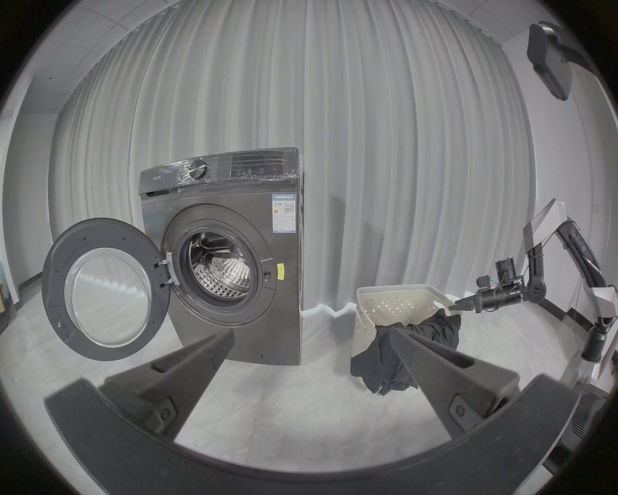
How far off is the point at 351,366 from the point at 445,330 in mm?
342

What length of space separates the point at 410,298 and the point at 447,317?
246 millimetres

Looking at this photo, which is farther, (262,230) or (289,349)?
(289,349)

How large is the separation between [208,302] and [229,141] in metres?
0.865

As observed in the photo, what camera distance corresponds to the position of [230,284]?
755 millimetres

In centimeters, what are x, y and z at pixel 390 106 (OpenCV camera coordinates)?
(44.2, -76.2, 68.5)

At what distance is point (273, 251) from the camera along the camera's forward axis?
504 millimetres

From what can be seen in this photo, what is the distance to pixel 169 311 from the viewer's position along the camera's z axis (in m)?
0.578

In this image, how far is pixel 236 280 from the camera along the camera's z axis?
800 mm

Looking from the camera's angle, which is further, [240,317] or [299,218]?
[240,317]

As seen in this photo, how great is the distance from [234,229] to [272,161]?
233mm

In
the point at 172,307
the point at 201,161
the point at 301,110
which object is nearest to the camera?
the point at 201,161

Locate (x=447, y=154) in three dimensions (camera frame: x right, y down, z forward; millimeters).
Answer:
(831, -556, 740)

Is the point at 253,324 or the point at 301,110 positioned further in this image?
the point at 301,110

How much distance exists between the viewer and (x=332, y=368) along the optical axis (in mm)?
659

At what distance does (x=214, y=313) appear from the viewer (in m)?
0.577

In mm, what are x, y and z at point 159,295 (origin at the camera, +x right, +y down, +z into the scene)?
(-547, 178, 470)

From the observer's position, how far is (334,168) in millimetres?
856

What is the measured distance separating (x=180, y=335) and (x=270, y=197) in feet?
2.556

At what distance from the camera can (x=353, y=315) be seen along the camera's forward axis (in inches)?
41.39

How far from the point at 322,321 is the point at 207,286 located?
69.3cm

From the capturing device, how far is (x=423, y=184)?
813mm

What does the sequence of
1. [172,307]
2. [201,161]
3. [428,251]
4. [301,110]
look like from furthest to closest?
[428,251]
[301,110]
[172,307]
[201,161]
